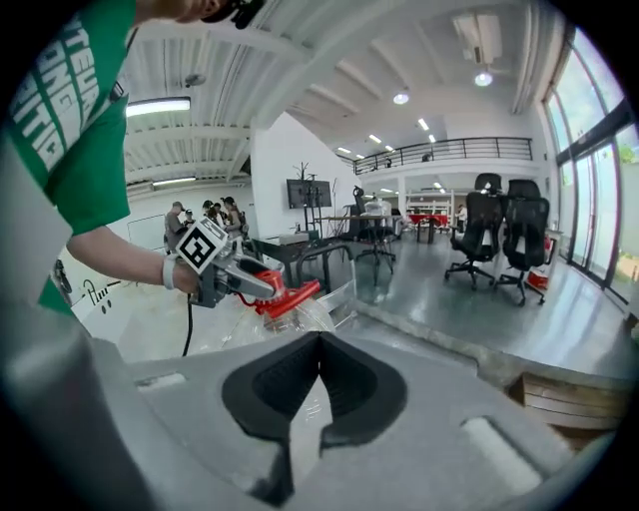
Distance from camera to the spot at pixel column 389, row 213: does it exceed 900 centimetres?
nope

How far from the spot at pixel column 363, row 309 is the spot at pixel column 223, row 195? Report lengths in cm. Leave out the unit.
522

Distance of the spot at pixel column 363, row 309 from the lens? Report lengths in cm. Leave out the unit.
131

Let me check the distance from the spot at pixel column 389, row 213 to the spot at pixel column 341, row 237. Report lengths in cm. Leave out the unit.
153

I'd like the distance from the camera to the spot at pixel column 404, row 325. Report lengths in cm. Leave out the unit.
103

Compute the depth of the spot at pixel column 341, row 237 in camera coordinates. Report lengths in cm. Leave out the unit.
448

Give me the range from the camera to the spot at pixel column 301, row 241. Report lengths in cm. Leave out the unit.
130

